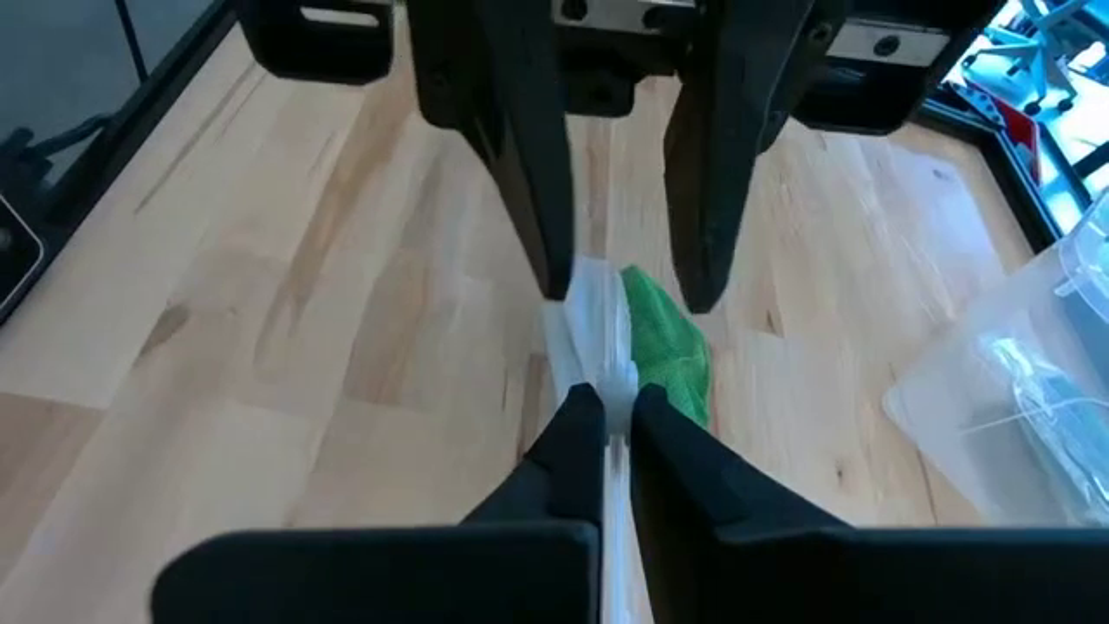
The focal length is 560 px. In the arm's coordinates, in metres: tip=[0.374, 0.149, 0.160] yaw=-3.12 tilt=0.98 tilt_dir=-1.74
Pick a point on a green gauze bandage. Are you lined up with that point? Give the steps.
Green gauze bandage: pixel (671, 356)
Where the gripper would land if lowered vertically: (477, 566)
Error right in the picture ≈ 0.084 m
Error up in the picture ≈ 0.098 m
Picture right, in the arm's axes = (cos(yaw), sin(yaw)) = (cos(-3.12), sin(-3.12)) = (-1.000, -0.022)
Picture up, in the arm's axes = (-sin(yaw), cos(yaw)) = (0.022, -1.000)
Move = error right × picture right + error up × picture up = 0.084 × (-1.000, -0.022) + 0.098 × (0.022, -1.000) = (-0.082, -0.100) m
Target = tip + move = (0.374, 0.149) + (-0.082, -0.100) = (0.292, 0.049) m
Length of the move = √((-0.082)² + (-0.100)²) = 0.129 m
Lined up (within 0.02 m)? 0.129 ≥ 0.02, so no
